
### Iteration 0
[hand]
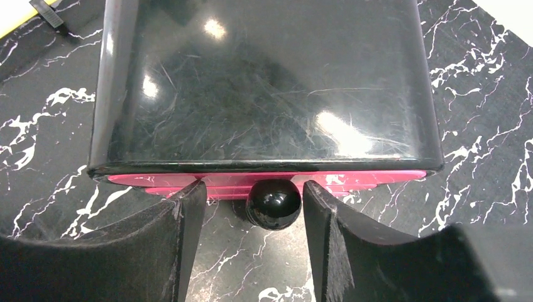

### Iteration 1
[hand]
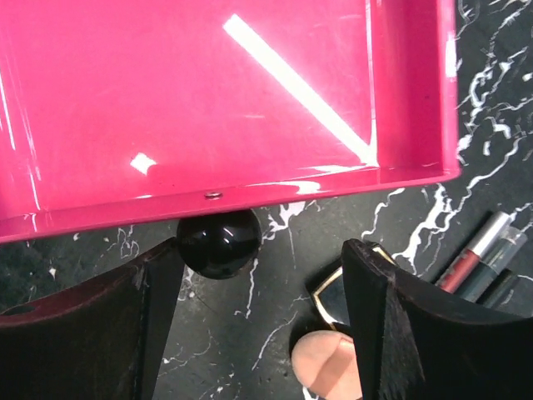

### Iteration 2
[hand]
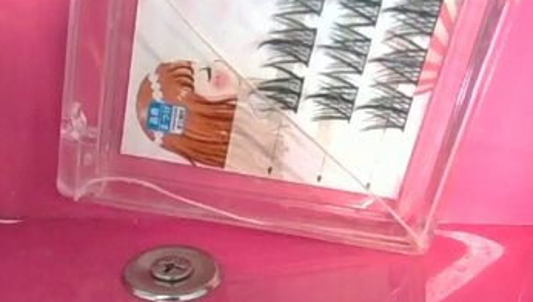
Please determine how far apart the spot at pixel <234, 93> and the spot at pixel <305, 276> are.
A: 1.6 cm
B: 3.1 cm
B
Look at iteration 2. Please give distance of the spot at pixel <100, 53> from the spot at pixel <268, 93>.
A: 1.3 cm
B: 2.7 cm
B
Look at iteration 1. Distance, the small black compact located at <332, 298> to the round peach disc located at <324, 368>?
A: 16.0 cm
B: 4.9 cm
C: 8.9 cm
B
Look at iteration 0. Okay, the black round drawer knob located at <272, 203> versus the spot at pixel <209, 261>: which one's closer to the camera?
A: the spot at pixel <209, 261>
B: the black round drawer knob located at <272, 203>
B
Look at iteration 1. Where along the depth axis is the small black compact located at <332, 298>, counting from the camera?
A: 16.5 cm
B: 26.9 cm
B
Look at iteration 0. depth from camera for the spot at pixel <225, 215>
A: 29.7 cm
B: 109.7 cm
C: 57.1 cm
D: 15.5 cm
A
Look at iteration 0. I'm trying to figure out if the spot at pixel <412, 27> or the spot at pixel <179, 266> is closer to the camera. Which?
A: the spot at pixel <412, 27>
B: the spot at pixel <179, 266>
B
